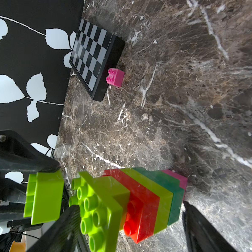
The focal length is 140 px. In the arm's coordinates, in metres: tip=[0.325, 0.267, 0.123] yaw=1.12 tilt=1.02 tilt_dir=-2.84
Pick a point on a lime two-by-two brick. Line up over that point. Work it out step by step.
Lime two-by-two brick: pixel (44, 196)
Going straight down, the gripper lands at: (131, 210)
Gap right in the picture ≈ -0.055 m
Gap up in the picture ≈ 0.005 m
Picture right, in the arm's axes = (cos(yaw), sin(yaw)) = (cos(1.12), sin(1.12)) = (0.436, 0.900)
Picture up, in the arm's axes = (-sin(yaw), cos(yaw)) = (-0.900, 0.436)
Move = gap right × picture right + gap up × picture up = -0.055 × (0.436, 0.900) + 0.005 × (-0.900, 0.436) = (-0.028, -0.047) m
Goal = tip + move = (0.325, 0.267) + (-0.028, -0.047) = (0.297, 0.220) m
Distance to move = √((-0.028)² + (-0.047)²) = 0.055 m
Already lined up (within 0.02 m)? 0.055 ≥ 0.02, so no
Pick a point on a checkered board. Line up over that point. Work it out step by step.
Checkered board: pixel (96, 54)
Going straight down, the gripper lands at: (131, 210)
Gap right in the picture ≈ -0.213 m
Gap up in the picture ≈ 0.275 m
Picture right, in the arm's axes = (cos(yaw), sin(yaw)) = (cos(1.12), sin(1.12)) = (0.436, 0.900)
Picture up, in the arm's axes = (-sin(yaw), cos(yaw)) = (-0.900, 0.436)
Move = gap right × picture right + gap up × picture up = -0.213 × (0.436, 0.900) + 0.275 × (-0.900, 0.436) = (-0.340, -0.072) m
Goal = tip + move = (0.325, 0.267) + (-0.340, -0.072) = (-0.015, 0.195) m
Distance to move = √((-0.340)² + (-0.072)²) = 0.348 m
Already lined up (within 0.02 m)? 0.348 ≥ 0.02, so no
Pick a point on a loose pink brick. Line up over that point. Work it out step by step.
Loose pink brick: pixel (115, 76)
Going straight down, the gripper lands at: (131, 210)
Gap right in the picture ≈ -0.146 m
Gap up in the picture ≈ 0.193 m
Picture right, in the arm's axes = (cos(yaw), sin(yaw)) = (cos(1.12), sin(1.12)) = (0.436, 0.900)
Picture up, in the arm's axes = (-sin(yaw), cos(yaw)) = (-0.900, 0.436)
Move = gap right × picture right + gap up × picture up = -0.146 × (0.436, 0.900) + 0.193 × (-0.900, 0.436) = (-0.237, -0.047) m
Goal = tip + move = (0.325, 0.267) + (-0.237, -0.047) = (0.088, 0.220) m
Distance to move = √((-0.237)² + (-0.047)²) = 0.242 m
Already lined up (within 0.02 m)? 0.242 ≥ 0.02, so no
